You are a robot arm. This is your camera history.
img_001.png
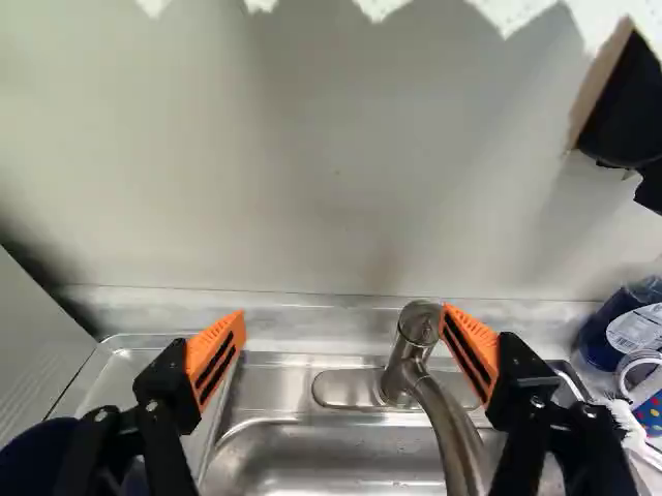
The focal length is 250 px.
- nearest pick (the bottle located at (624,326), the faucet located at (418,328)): the faucet
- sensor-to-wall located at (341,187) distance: 28.7 cm
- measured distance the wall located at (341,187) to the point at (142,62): 21.2 cm
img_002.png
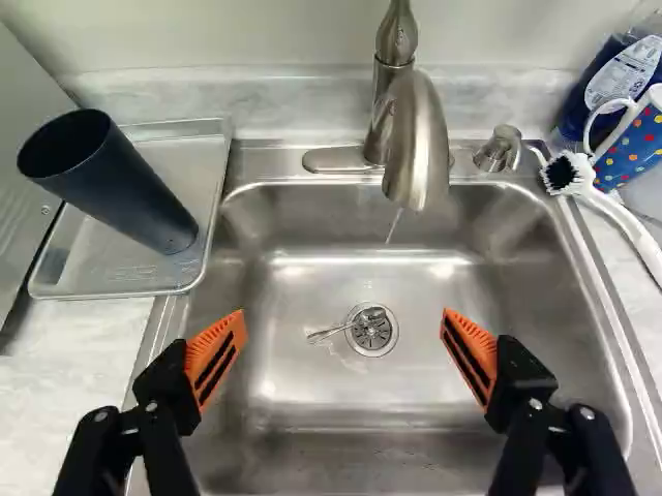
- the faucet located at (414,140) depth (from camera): 17.8 cm
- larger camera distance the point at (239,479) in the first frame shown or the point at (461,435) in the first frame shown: the point at (239,479) in the first frame shown
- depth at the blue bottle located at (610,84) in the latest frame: 33.7 cm
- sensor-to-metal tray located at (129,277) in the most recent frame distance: 33.5 cm
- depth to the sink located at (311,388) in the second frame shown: 47.5 cm
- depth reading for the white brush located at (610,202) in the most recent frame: 36.4 cm
